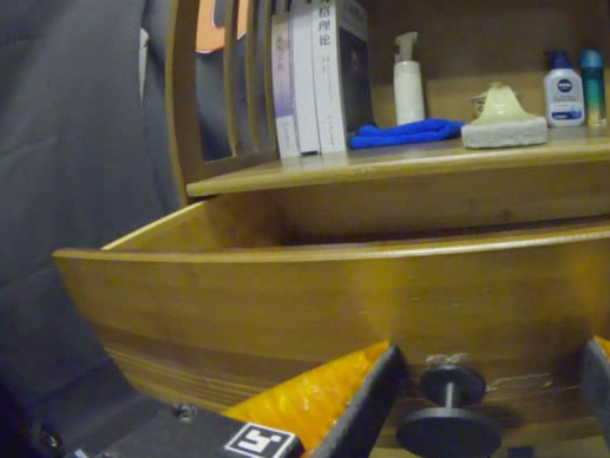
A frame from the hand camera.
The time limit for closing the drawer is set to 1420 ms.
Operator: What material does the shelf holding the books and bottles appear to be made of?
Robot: Wood
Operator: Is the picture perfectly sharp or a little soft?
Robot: A little soft
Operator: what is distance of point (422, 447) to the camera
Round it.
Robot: roughly 11 cm
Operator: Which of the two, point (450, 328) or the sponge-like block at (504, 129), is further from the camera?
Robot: the sponge-like block at (504, 129)
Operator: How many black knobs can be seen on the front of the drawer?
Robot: One
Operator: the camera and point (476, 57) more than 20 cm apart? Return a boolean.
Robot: true
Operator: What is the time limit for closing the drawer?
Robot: The time limit for closing the drawer is 1420 ms.
